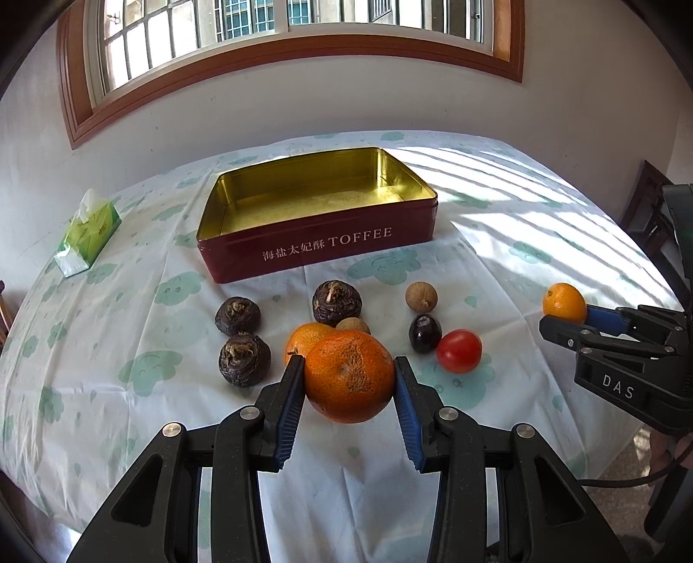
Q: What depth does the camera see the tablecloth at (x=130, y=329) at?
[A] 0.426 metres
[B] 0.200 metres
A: B
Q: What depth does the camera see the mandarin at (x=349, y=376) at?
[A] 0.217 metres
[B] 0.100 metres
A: B
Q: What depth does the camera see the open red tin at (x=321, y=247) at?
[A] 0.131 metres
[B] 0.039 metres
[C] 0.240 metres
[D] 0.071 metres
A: C
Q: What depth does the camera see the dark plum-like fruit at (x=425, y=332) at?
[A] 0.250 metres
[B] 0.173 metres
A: B
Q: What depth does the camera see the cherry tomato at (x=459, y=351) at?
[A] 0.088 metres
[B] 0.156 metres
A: B
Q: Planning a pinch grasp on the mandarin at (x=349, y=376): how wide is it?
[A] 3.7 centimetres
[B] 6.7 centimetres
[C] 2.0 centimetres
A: A
